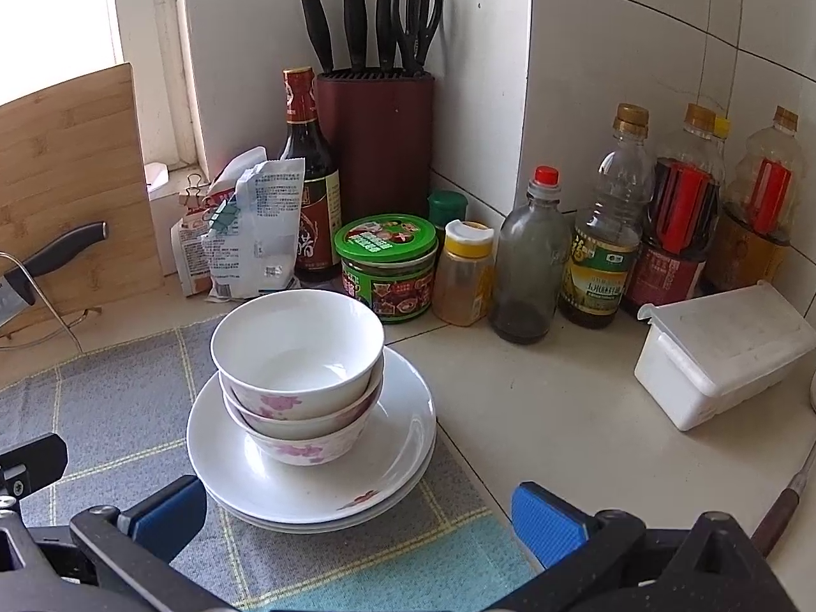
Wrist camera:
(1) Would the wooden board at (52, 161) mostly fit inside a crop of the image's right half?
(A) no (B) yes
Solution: (A) no
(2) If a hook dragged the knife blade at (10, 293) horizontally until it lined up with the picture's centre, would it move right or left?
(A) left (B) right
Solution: (B) right
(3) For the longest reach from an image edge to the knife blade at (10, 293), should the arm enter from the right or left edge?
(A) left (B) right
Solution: (B) right
